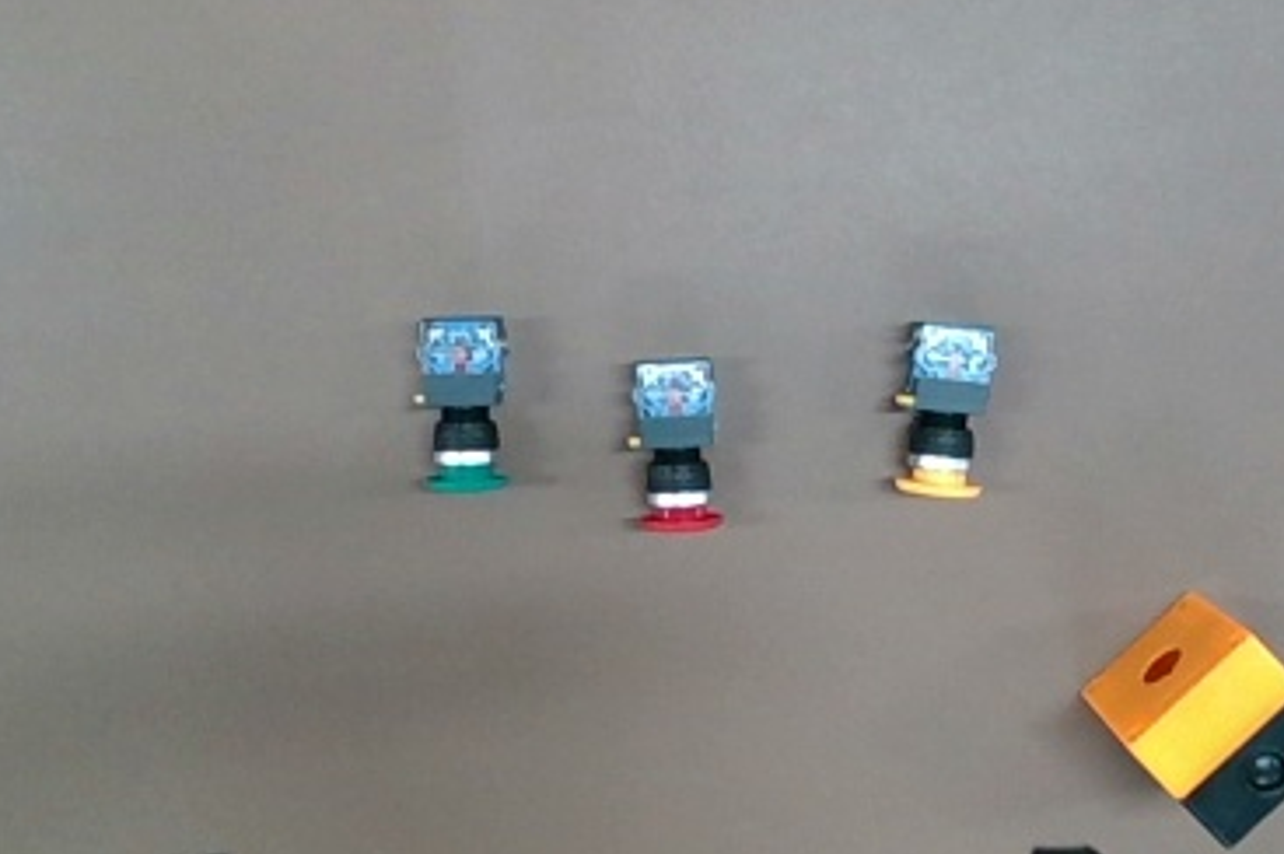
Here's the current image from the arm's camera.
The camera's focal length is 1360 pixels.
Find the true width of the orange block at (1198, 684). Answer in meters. Somewhere near 0.07 meters.
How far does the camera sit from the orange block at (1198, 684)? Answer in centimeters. Its depth is about 57 centimeters.
